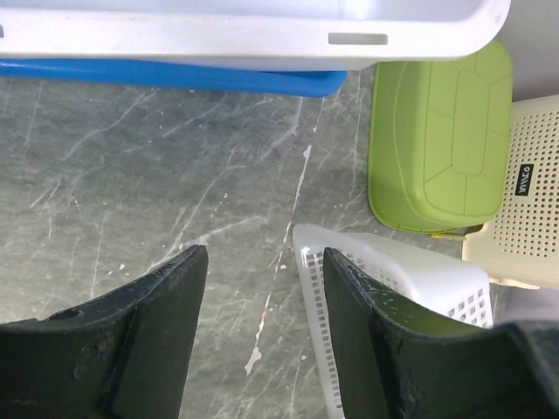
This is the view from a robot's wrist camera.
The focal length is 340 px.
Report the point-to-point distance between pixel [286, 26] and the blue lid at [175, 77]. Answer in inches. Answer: 4.8 inches
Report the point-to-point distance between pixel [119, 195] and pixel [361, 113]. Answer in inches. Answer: 14.5 inches
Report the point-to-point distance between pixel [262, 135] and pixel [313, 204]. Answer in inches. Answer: 4.8 inches
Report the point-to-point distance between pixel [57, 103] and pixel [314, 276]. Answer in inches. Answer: 14.6 inches
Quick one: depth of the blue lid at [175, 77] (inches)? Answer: 11.0 inches
